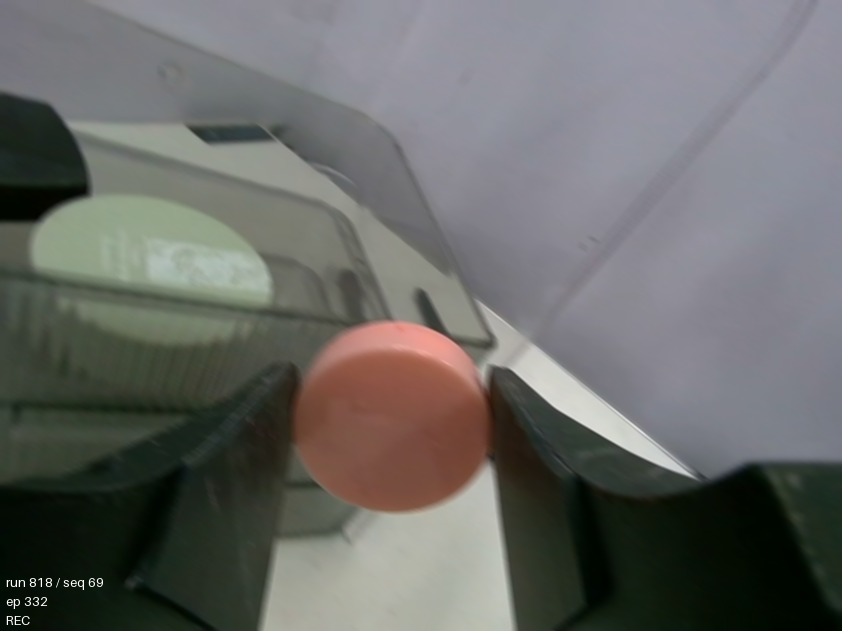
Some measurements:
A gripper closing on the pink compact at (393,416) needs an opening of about 5 centimeters.
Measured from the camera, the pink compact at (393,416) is 13 centimeters away.
